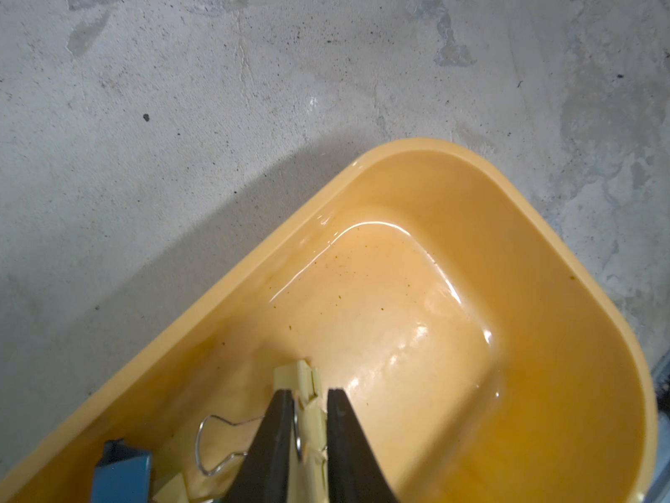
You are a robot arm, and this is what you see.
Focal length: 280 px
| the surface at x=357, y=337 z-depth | 6.3 inches |
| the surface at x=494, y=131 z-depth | 8.0 inches |
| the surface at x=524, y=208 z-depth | 4.9 inches |
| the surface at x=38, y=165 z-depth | 5.2 inches |
